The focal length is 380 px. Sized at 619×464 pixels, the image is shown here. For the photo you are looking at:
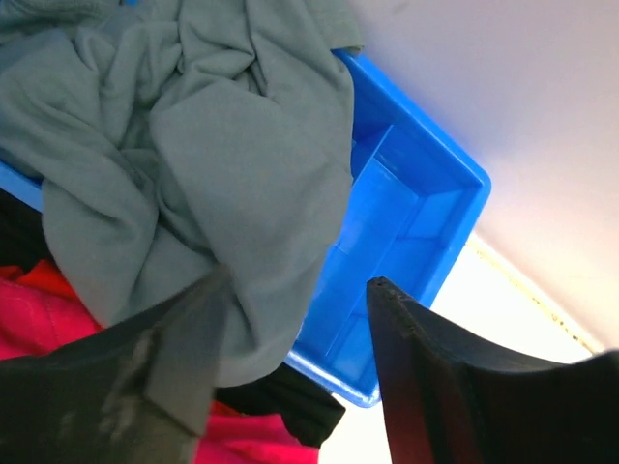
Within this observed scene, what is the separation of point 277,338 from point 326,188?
0.099m

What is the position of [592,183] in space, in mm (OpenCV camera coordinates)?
(185, -35, 247)

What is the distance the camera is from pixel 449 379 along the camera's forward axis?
6.5 centimetres

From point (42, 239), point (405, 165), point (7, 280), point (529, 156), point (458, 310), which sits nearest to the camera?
point (7, 280)

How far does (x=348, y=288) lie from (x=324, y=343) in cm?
5.2

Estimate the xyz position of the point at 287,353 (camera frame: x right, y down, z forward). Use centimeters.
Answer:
(-1.4, 6.9, 22.4)

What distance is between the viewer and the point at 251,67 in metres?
0.235

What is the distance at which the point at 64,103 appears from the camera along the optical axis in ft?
0.633

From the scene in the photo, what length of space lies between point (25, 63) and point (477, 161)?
29.4 centimetres

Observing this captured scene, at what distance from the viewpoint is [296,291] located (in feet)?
0.770

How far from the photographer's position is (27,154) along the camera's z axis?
0.592ft

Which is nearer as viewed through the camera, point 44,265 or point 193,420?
point 193,420

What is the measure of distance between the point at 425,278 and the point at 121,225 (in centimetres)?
20.4

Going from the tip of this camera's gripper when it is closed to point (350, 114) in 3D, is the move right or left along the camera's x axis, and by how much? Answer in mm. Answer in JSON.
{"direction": "right", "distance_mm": 32}

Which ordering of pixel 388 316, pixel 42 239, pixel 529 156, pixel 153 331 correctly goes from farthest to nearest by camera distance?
pixel 529 156, pixel 42 239, pixel 388 316, pixel 153 331

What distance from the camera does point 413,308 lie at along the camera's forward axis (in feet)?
0.342

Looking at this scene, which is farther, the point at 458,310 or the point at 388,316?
the point at 458,310

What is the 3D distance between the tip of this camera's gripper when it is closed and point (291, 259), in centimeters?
8.4

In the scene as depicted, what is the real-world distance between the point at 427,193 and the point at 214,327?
0.839 ft

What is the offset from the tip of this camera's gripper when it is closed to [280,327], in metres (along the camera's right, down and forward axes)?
(-0.012, 0.034, 0.070)

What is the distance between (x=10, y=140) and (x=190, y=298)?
142 millimetres

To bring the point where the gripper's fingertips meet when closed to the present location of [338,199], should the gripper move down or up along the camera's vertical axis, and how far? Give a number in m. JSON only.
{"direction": "up", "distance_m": 0.043}

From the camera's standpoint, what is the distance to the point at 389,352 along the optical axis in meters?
0.112

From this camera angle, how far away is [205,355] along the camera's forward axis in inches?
5.10

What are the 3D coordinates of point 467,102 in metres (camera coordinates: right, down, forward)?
(0.103, -0.089, 0.249)

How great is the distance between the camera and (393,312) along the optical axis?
0.105 m
